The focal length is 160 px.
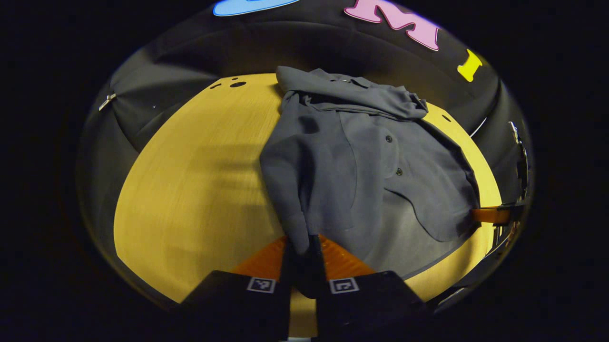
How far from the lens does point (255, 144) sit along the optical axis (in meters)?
0.21

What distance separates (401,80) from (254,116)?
59.1 centimetres

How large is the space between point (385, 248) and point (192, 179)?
0.26 m

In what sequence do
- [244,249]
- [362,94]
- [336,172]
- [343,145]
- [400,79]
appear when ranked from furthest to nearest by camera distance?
[400,79] → [362,94] → [343,145] → [336,172] → [244,249]

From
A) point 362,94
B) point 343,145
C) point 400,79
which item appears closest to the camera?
point 343,145

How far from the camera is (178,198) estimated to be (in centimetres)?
15.0

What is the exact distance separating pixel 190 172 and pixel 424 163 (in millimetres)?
384

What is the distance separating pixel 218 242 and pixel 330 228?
120 millimetres

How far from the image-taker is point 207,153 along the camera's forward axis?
200 mm

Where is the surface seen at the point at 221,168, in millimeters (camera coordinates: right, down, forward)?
(-113, -9, 186)

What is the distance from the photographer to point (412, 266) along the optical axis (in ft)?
0.36

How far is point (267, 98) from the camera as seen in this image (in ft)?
1.01

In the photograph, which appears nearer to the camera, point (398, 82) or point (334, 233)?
point (334, 233)

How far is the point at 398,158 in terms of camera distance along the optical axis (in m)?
0.21

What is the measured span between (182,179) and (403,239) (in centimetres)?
30.2

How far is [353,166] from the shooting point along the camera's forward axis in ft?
0.62

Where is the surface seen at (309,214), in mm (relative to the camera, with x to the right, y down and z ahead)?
(5, 45, 146)

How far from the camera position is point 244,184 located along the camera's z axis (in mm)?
173

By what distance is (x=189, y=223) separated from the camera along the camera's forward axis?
0.443 ft

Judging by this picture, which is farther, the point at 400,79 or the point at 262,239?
the point at 400,79

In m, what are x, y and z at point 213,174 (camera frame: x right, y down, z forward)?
(-0.123, -0.001, 0.180)

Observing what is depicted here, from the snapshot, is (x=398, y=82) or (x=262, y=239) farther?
(x=398, y=82)

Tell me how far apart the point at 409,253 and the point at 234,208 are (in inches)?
8.35
